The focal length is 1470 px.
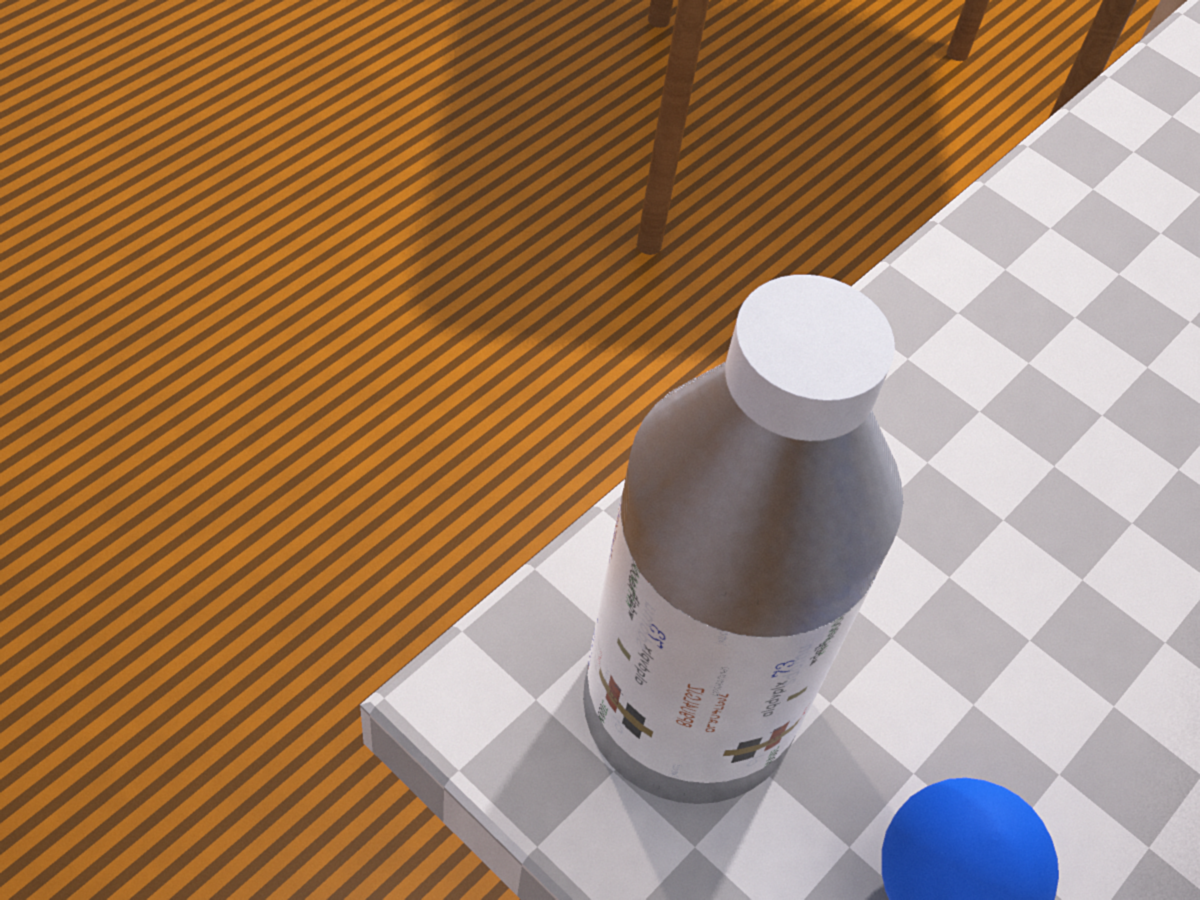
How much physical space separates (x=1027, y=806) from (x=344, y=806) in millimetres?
950

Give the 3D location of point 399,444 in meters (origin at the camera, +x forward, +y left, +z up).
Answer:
(1.441, 0.196, 0.005)

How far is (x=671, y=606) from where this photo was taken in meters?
0.315

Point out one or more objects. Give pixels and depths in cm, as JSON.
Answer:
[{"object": "bottle", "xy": [744, 545], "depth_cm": 29.4}]

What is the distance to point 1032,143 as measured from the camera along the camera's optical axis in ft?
1.806

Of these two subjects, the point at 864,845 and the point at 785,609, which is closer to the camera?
the point at 785,609

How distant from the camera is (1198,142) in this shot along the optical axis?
1.836ft

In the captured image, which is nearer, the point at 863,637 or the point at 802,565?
the point at 802,565

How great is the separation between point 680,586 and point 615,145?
4.758 ft

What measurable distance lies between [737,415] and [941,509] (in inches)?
7.29

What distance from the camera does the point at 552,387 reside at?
149.9 cm

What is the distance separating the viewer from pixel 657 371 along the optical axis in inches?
59.98

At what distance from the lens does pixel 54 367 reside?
4.769 ft

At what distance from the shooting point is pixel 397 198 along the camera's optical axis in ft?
5.334

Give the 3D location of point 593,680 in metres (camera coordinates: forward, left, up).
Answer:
(0.382, 0.002, -0.060)

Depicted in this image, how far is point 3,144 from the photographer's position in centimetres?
161.5

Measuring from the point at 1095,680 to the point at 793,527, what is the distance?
0.176m

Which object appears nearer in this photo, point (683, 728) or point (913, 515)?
point (683, 728)
